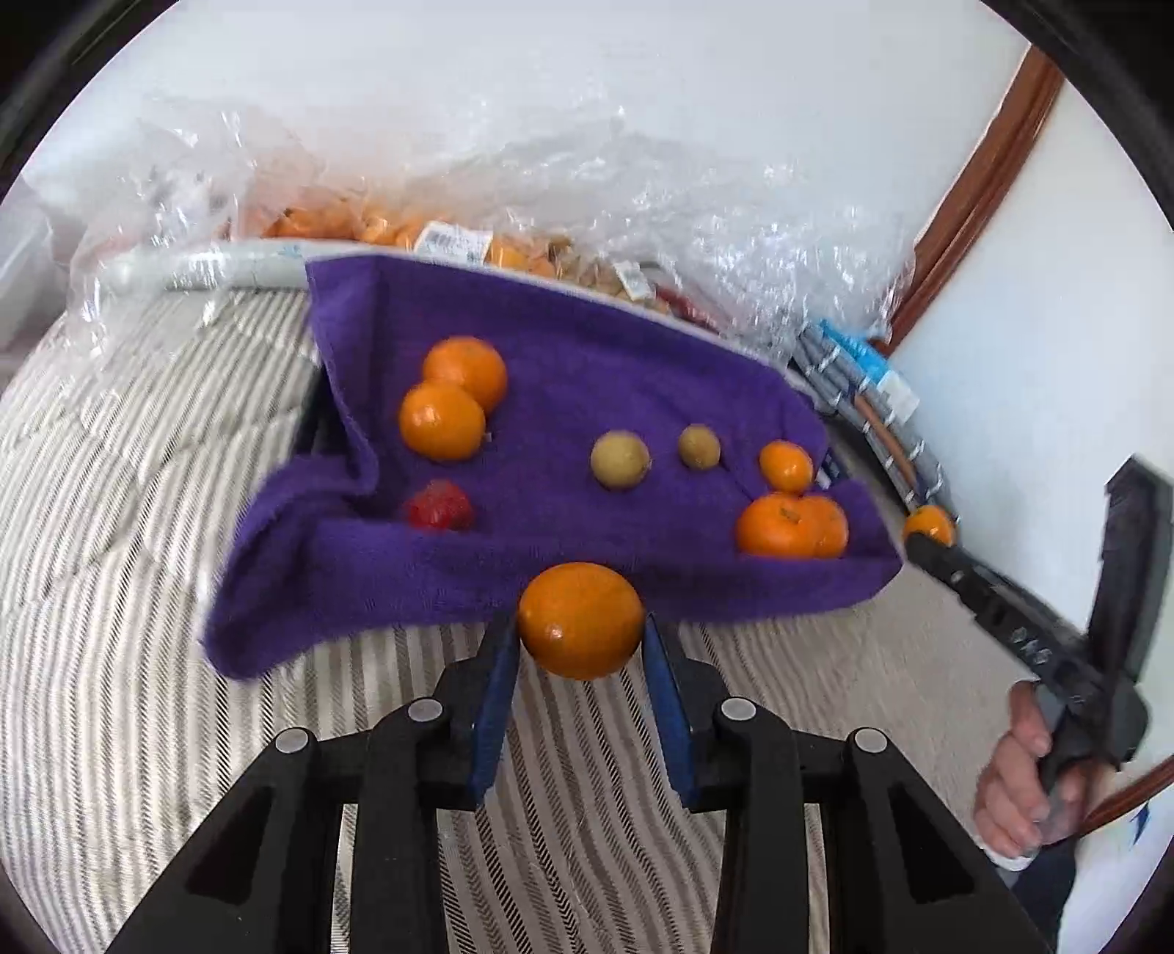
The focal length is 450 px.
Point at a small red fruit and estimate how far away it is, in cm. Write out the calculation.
Position in the image: (442, 505)
Opposite edges: (404, 505), (471, 505)
Apparent size = 471 - 404 = 67 px
Real size ≈ 2.4 cm
Depth = focal length * real size / apparent size = 450 * 2.4 / 67 = 16.1 cm
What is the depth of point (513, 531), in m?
0.18
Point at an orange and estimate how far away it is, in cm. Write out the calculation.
Position in the image: (580, 617)
Opposite edges: (574, 678), (586, 563)
Apparent size = sqrt((586 - 574)^2 + (678 - 563)^2) = 116 px
Real size ≈ 3.1 cm
Depth = focal length * real size / apparent size = 450 * 3.1 / 116 = 12.0 cm
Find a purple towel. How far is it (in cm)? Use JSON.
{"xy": [328, 561], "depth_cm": 11.2}
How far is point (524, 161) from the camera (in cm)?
30.7
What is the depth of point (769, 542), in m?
0.20
